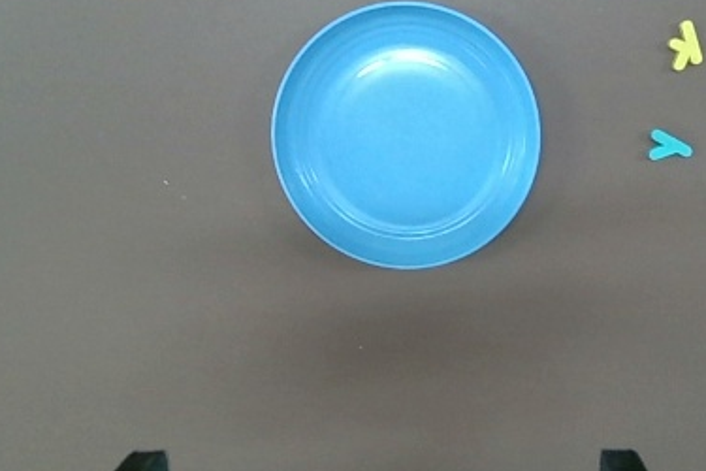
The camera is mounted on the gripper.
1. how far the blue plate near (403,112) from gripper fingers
0.406 m
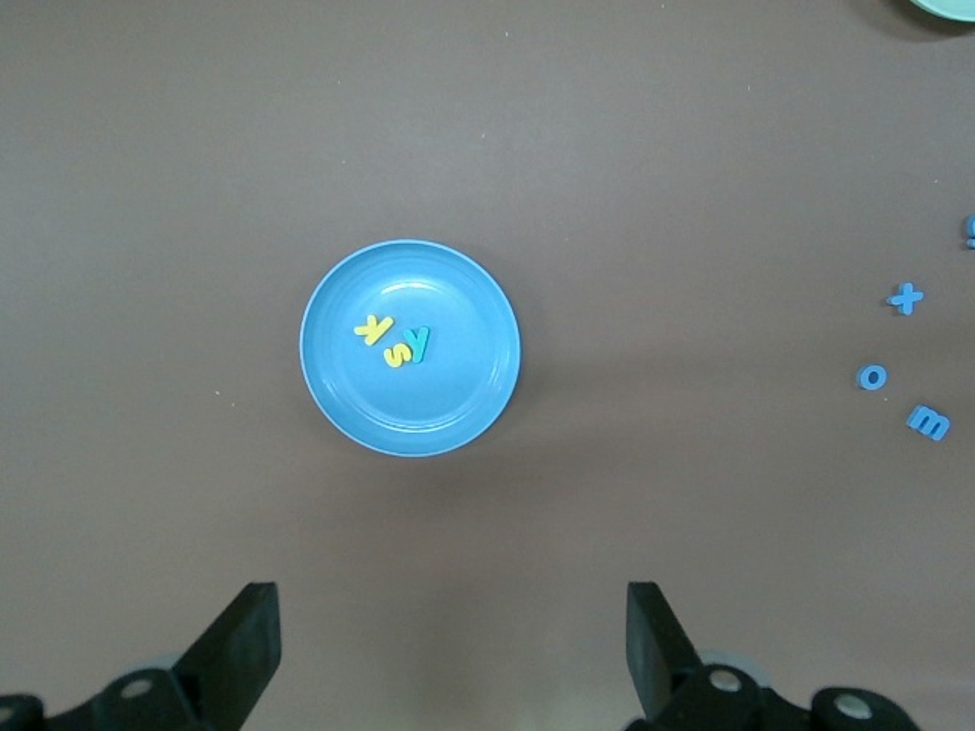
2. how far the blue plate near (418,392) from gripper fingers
0.398 m
